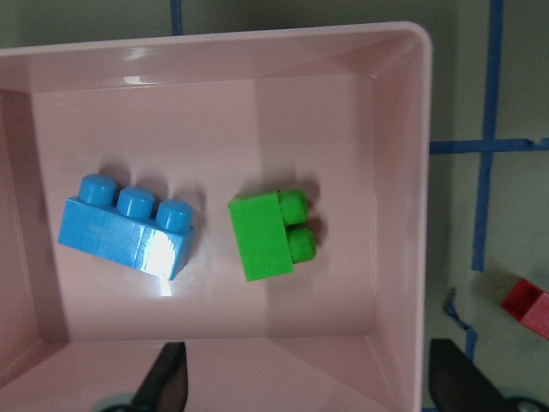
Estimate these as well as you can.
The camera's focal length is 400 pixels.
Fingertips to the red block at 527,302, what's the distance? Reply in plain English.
Approximately 0.249 metres.
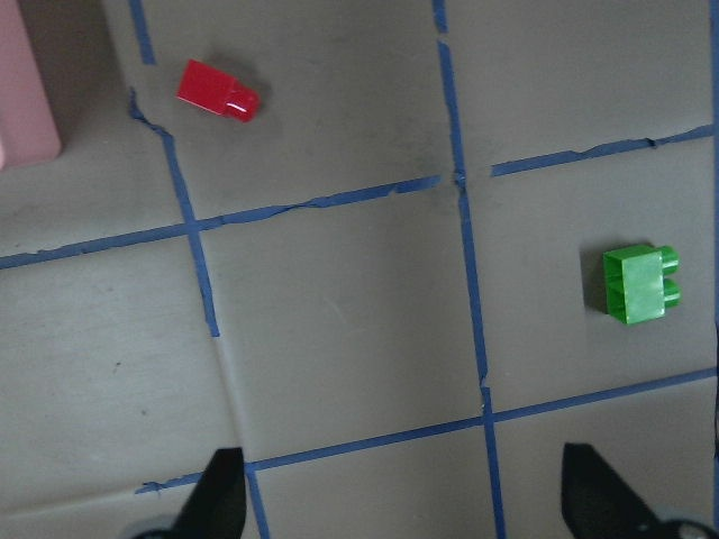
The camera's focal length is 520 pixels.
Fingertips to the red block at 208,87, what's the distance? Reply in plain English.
Approximately 0.339 metres.
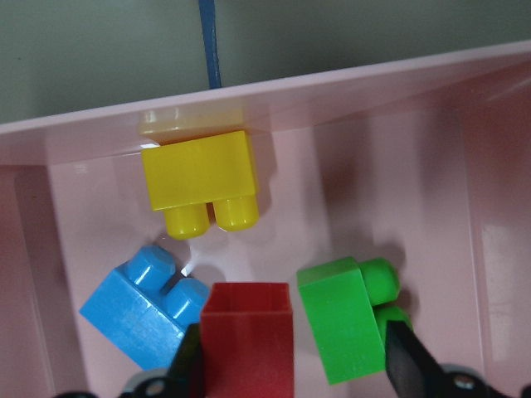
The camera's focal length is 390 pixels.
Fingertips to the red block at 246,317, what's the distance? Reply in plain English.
Approximately 0.028 metres.
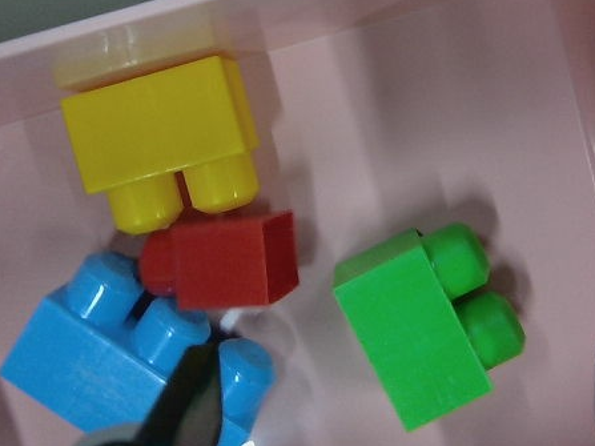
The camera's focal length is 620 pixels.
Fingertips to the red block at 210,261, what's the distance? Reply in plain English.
Approximately 0.103 metres.
